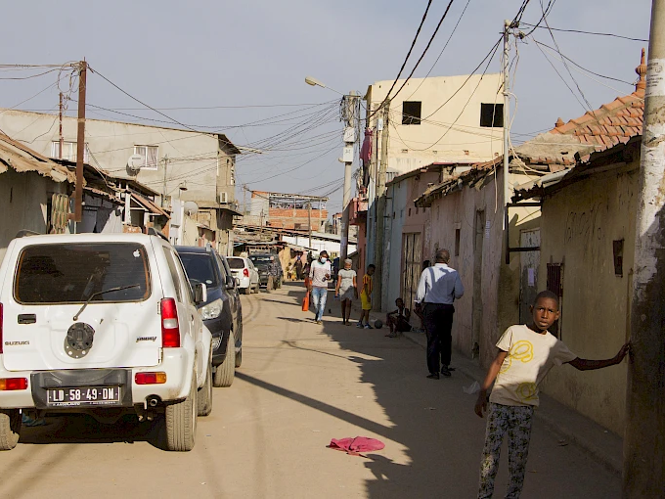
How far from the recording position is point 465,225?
1665cm

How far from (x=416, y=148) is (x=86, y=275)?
33.6 m

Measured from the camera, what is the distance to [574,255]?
9.82 metres

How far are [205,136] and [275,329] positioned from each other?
2624 centimetres

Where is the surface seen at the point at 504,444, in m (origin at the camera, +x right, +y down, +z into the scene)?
(1.73, 1.97, 8.36)

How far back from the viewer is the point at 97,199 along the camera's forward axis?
17817 millimetres

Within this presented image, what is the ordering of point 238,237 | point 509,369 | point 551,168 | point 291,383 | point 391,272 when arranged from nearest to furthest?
point 509,369 → point 291,383 → point 551,168 → point 391,272 → point 238,237

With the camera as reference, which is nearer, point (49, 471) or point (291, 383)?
point (49, 471)

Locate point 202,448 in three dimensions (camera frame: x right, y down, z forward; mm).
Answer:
(-1156, 1777, 7426)

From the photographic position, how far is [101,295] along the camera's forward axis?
22.8 feet

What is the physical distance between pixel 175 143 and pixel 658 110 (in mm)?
41862

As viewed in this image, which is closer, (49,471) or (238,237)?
(49,471)

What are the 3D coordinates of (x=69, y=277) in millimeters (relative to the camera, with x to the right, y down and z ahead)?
(-2198, 233, 6978)

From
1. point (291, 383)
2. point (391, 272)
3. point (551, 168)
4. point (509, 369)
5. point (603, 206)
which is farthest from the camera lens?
point (391, 272)

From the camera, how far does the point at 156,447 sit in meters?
7.47

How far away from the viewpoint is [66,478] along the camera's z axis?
20.5 ft

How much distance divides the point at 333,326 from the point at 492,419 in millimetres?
16930

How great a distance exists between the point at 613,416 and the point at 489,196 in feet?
22.1

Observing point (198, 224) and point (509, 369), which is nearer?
point (509, 369)

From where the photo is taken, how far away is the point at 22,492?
5.85m

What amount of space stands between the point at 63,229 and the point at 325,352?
5.32 meters

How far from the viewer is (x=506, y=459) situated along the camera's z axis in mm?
7667

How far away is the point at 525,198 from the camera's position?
11.1 m
